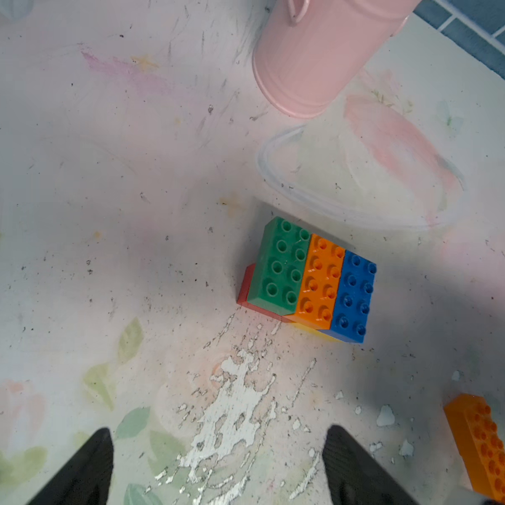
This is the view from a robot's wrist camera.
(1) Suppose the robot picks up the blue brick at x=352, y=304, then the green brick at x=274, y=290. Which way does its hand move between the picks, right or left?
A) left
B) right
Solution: A
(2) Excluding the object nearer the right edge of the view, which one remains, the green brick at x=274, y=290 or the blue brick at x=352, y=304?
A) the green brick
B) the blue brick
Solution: A
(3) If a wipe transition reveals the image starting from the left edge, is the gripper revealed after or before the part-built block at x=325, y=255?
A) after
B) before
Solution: B
